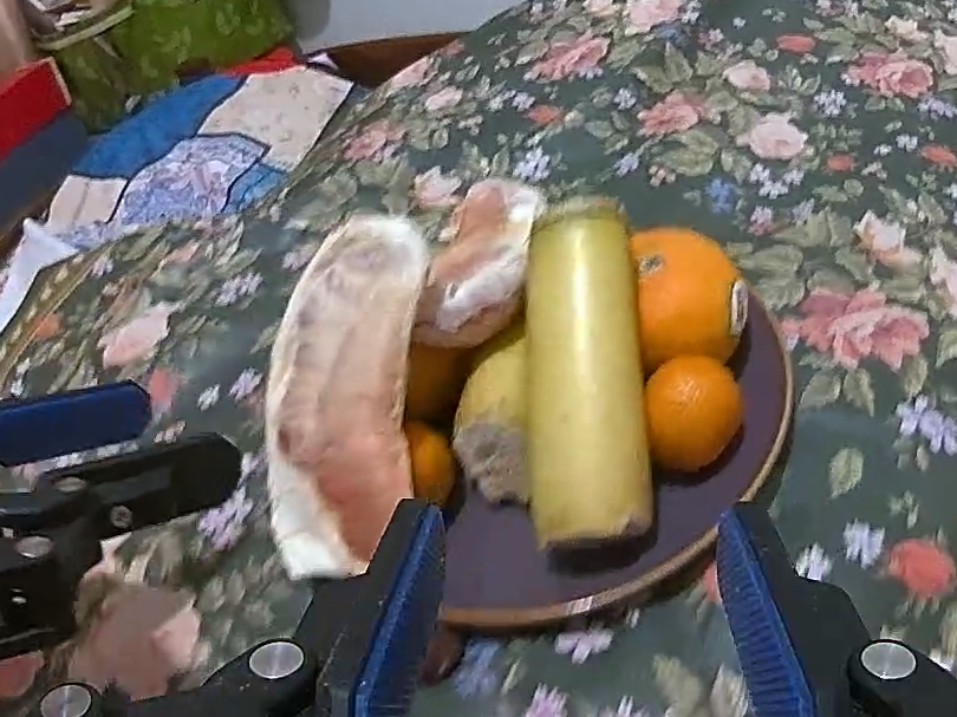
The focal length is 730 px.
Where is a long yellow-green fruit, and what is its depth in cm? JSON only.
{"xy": [593, 491], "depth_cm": 20.2}
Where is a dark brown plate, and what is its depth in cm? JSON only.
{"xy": [501, 582], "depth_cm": 21.9}
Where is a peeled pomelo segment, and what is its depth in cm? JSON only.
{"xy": [337, 364], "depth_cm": 21.9}
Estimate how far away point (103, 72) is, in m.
1.34
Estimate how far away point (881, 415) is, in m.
0.25
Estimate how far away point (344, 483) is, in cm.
21.2
